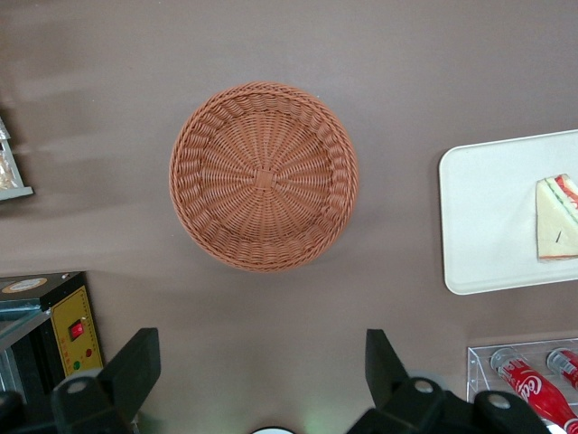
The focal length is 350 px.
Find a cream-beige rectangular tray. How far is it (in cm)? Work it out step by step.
Location: (489, 180)
Opposite edges: (507, 140), (515, 287)
Size in the image = sqrt((515 - 507)^2 + (287 - 140)^2) = 147 px
Real size ≈ 26.6 cm
Distance = focal length * real size / size in the image = 350 * 26.6 / 147 = 63.3 cm
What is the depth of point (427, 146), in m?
0.58
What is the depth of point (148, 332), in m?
0.14
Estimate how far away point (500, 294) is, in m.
0.64
